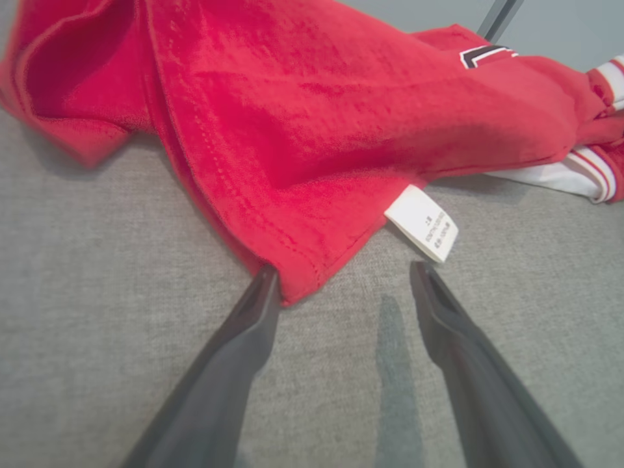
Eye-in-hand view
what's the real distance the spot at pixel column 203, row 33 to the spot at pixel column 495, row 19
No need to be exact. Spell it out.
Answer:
Seventy-three centimetres.
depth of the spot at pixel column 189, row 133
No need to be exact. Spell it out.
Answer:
Eleven centimetres.
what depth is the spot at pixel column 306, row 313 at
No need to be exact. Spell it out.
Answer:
Eleven centimetres.
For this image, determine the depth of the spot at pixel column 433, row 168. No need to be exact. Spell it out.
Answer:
Fourteen centimetres.
